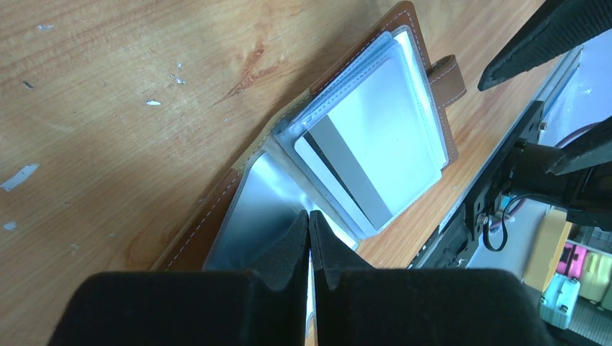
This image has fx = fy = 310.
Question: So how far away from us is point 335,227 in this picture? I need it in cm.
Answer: 16.1 cm

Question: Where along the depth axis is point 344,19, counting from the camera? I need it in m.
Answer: 0.138 m

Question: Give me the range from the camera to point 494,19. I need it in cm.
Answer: 24.4 cm

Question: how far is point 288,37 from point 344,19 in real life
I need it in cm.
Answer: 3.3 cm

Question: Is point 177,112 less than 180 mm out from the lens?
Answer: Yes

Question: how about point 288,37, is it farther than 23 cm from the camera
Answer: No

